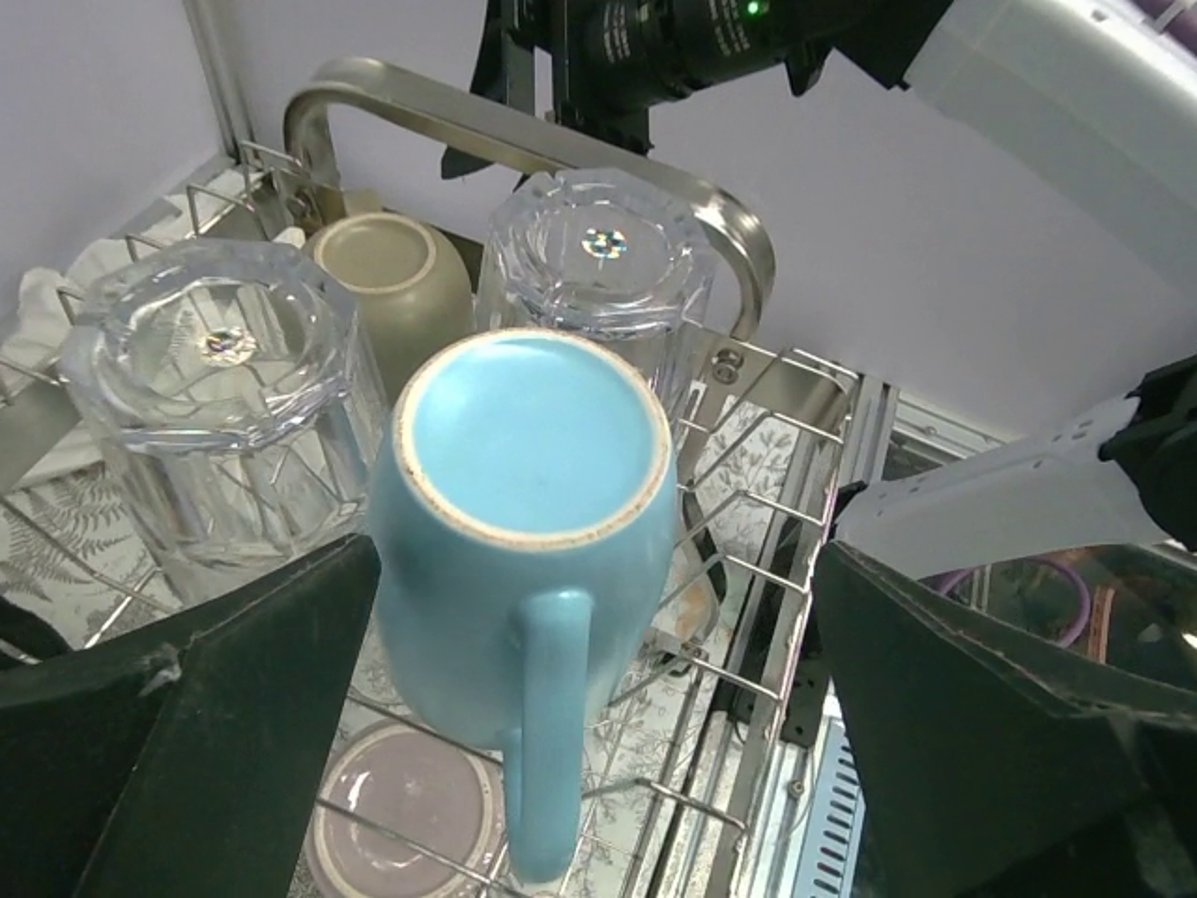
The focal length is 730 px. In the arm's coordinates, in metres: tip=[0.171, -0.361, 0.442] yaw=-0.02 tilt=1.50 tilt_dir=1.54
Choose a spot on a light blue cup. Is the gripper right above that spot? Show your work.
Light blue cup: at (526, 513)
Going straight down, the gripper lands at: (584, 550)
Gap right in the picture ≈ -0.013 m
Gap up in the picture ≈ 0.003 m
Picture right, in the arm's axes = (cos(yaw), sin(yaw)) = (cos(-0.02), sin(-0.02)) = (1.000, -0.020)
Picture up, in the arm's axes = (-sin(yaw), cos(yaw)) = (0.020, 1.000)
Move = gap right · picture right + gap up · picture up = -0.013 · (1.000, -0.020) + 0.003 · (0.020, 1.000) = (-0.013, 0.003) m
Goal = tip + move = (0.171, -0.361) + (-0.013, 0.003) = (0.158, -0.358) m
Length of the move = √((-0.013)² + 0.003²) = 0.013 m
Lined up (within 0.02 m)? 0.013 < 0.02, so yes
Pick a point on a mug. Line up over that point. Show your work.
Mug: at (397, 262)
Going straight down, the gripper lands at: (584, 550)
Gap right in the picture ≈ -0.060 m
Gap up in the picture ≈ 0.129 m
Picture right, in the arm's axes = (cos(yaw), sin(yaw)) = (cos(-0.02), sin(-0.02)) = (1.000, -0.020)
Picture up, in the arm's axes = (-sin(yaw), cos(yaw)) = (0.020, 1.000)
Move = gap right · picture right + gap up · picture up = -0.060 · (1.000, -0.020) + 0.129 · (0.020, 1.000) = (-0.057, 0.130) m
Goal = tip + move = (0.171, -0.361) + (-0.057, 0.130) = (0.114, -0.231) m
Length of the move = √((-0.057)² + 0.130²) = 0.142 m
Lined up before the move (within 0.02 m)? 0.142 ≥ 0.02, so no
